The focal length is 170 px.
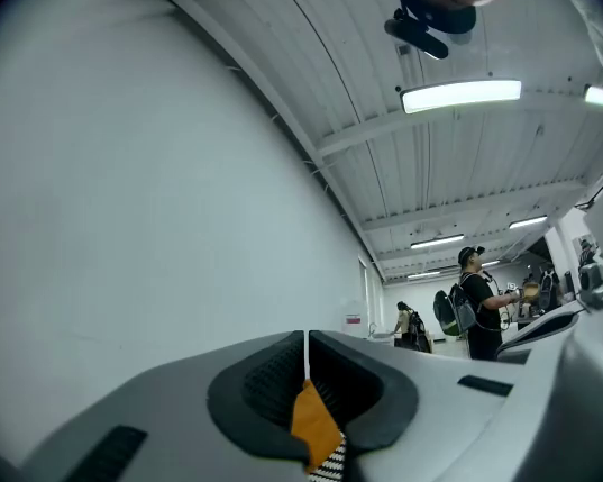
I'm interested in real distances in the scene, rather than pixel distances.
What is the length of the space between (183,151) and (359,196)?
7.483 ft

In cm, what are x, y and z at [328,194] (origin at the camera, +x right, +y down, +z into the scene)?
(37.2, -64.3, 231.1)

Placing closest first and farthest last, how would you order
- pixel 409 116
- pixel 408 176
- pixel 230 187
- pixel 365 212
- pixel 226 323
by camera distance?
pixel 226 323, pixel 230 187, pixel 409 116, pixel 408 176, pixel 365 212

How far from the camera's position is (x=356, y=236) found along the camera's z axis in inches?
132.67

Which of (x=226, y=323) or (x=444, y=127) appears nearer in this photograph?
(x=226, y=323)

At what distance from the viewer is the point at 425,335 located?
2.286m

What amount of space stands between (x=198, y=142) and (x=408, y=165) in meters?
2.205

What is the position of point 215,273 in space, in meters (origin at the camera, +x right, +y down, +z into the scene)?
(-0.358, 0.132, 0.653)

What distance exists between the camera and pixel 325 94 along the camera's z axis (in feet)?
4.097

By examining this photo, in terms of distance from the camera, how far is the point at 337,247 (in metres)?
2.117

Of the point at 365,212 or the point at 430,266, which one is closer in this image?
the point at 365,212

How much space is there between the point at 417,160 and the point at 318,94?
137.9 centimetres

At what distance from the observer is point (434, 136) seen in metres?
1.417

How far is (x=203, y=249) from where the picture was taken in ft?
2.081

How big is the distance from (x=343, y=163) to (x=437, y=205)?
1.870 metres

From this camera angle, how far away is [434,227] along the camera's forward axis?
2.894 m

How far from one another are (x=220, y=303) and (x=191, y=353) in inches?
8.77

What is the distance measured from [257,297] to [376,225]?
2.657m

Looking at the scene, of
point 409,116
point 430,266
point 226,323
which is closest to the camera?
point 226,323

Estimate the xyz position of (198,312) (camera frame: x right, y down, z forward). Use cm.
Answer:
(-38.5, 26.3, 54.3)

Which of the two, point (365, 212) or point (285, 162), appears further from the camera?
point (365, 212)

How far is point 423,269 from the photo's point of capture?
13.446 feet

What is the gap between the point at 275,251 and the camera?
1.045 metres
